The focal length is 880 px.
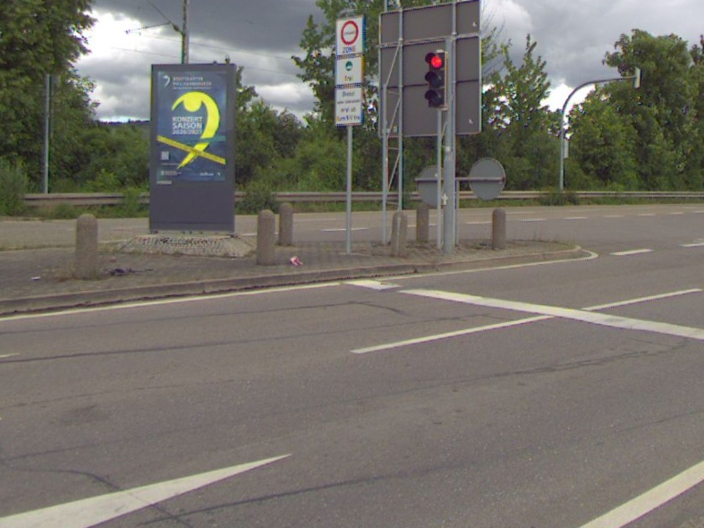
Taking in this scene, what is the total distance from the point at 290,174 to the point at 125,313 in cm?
2527

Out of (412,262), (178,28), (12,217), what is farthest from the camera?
(178,28)

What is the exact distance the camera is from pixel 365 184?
33090 mm

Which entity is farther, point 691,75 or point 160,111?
point 691,75

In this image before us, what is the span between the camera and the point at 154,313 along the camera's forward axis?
872 cm

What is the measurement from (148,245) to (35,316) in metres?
4.90

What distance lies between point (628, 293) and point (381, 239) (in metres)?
6.06

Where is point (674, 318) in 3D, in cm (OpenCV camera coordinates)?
(323, 51, 889)

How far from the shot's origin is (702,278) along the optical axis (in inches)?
480

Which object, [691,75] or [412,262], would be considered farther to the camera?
[691,75]

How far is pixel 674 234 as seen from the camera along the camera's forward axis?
20.0 m

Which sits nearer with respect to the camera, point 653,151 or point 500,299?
point 500,299

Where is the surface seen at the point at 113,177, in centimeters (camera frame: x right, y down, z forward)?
(-718, -250, 2645)

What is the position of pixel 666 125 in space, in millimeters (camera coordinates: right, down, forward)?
(20237, -8499, 55791)

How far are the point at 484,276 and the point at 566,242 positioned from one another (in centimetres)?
490

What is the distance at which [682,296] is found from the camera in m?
10.5

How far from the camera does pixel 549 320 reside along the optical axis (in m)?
8.65

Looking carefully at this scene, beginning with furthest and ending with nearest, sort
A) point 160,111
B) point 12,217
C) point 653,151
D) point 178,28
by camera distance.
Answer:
point 653,151
point 178,28
point 12,217
point 160,111

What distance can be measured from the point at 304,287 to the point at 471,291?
1.98m

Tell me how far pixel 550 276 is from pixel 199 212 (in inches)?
224

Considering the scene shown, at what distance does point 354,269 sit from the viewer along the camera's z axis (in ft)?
40.0

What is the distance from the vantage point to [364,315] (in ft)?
28.8

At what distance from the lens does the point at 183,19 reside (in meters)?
34.5
